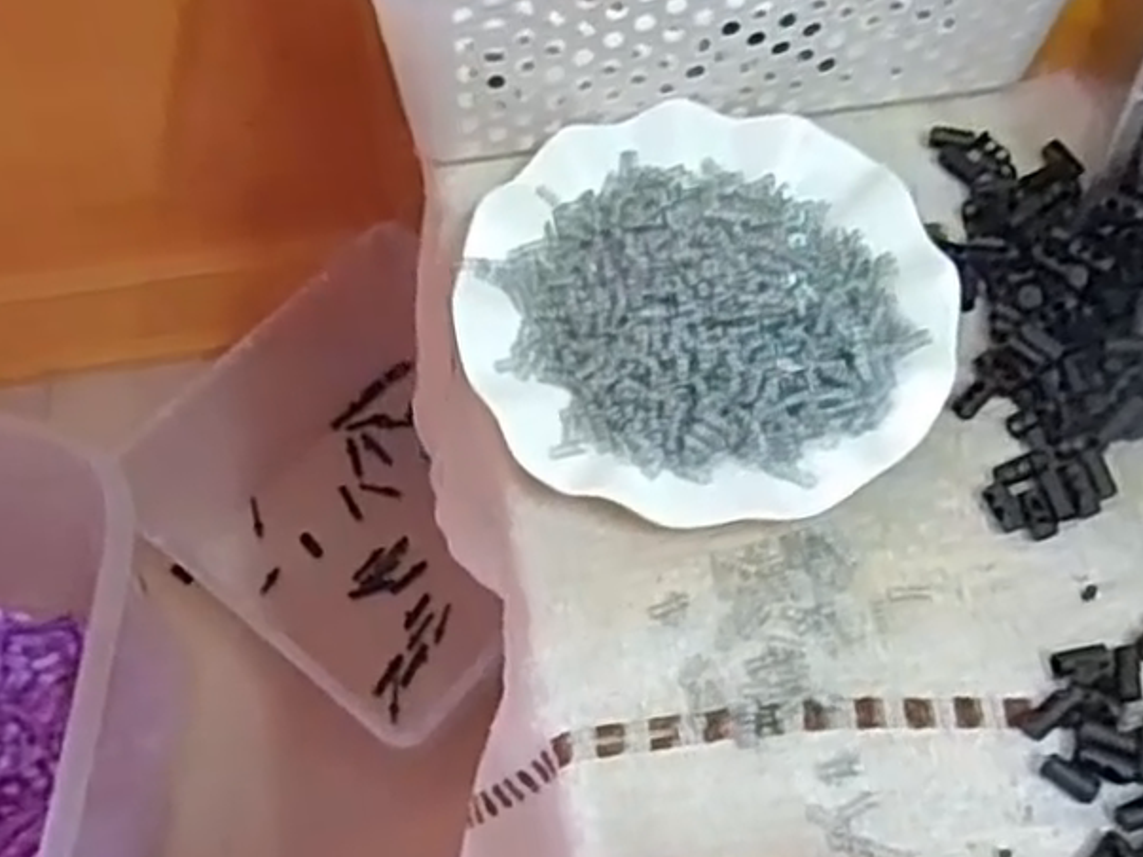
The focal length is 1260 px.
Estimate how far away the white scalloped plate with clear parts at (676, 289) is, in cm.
47.2
